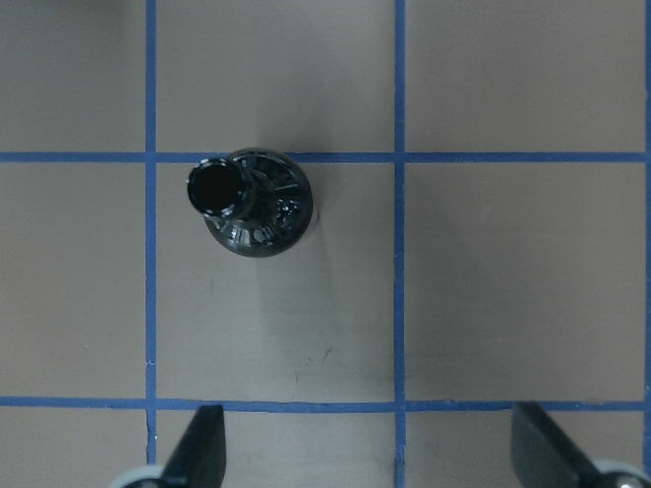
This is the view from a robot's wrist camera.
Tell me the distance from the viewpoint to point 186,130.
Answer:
45.3 centimeters.
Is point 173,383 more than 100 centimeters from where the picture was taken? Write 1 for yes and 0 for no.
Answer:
0
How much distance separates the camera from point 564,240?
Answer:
45.2 centimeters.
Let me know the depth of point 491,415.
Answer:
45.5 centimeters.
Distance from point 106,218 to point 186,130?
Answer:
11.5 centimeters.
